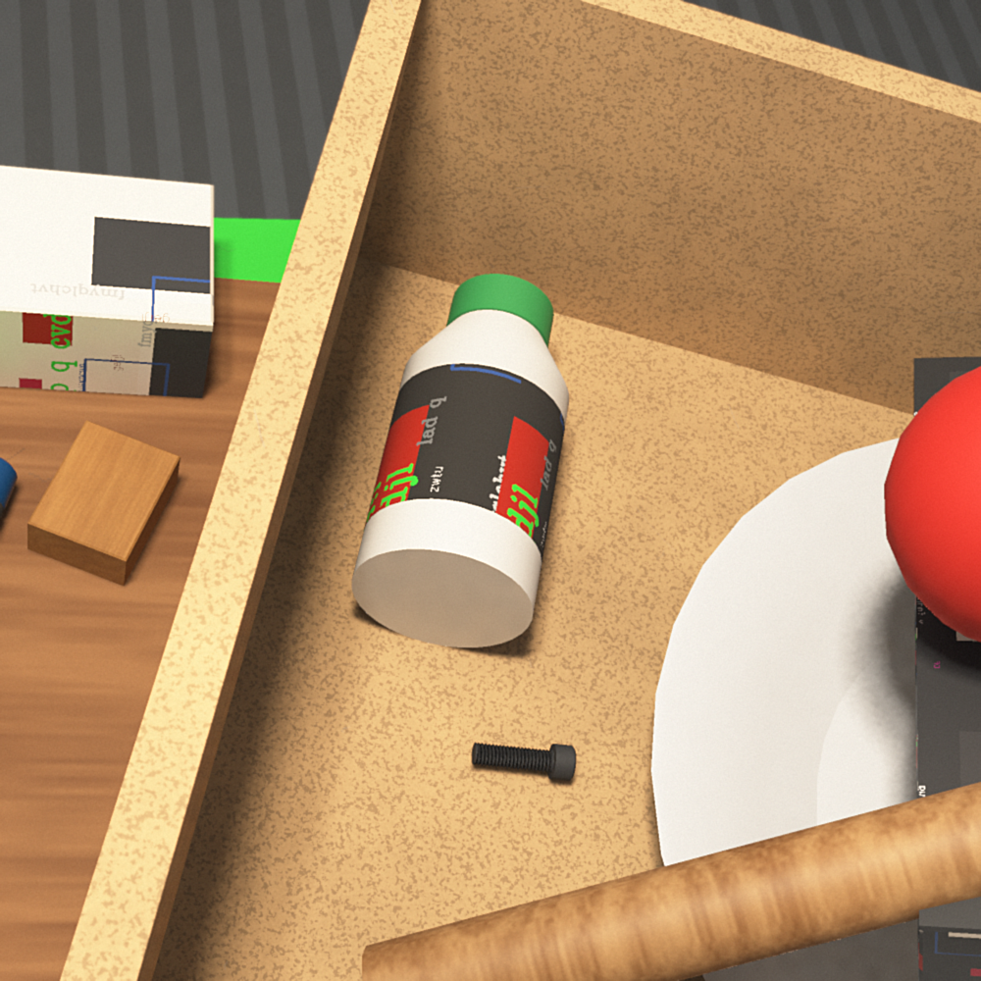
The spot at pixel column 387, row 229 — depth, in centimetres? approximately 49cm
how far between the spot at pixel column 463, row 121 and the bolt at column 529, row 758
Answer in centimetres. approximately 17cm
Quick one: how much further out is the spot at pixel column 698, row 3 than the bolt at column 529, row 758, in centimetres? approximately 157cm
Camera-to-spot at pixel column 740, row 971 range, in centimetres? approximately 39cm
Find the distance between the block at column 103, row 502 and the camera. Answer in centimetres. approximately 42cm
Find the distance between the bottle at column 468, row 474 and the camera. Answer in centimetres. approximately 41cm
